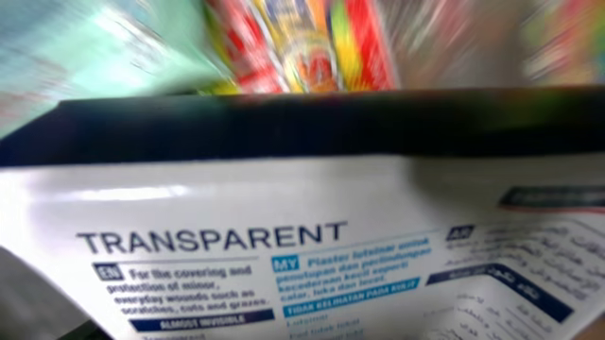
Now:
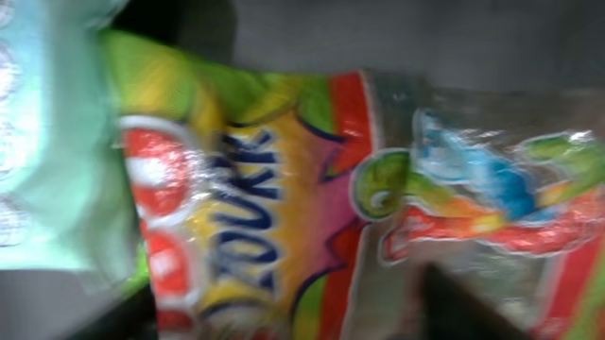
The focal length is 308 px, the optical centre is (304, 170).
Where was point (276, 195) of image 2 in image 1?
out of view
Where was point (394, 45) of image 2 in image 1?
out of view
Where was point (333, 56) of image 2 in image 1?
out of view
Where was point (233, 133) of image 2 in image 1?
out of view
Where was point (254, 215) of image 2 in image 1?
out of view
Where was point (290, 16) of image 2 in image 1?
out of view
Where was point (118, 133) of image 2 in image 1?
out of view
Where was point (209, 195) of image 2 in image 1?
out of view
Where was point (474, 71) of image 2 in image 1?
out of view
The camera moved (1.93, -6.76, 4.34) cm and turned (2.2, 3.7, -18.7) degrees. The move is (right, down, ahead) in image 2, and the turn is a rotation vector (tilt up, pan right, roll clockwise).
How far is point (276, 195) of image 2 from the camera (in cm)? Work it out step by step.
Match in image 1: out of view, so can't triangulate
Depth ≈ 6.5 cm
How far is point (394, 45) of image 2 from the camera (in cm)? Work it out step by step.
Match in image 1: out of view, so can't triangulate
Depth ≈ 8.3 cm
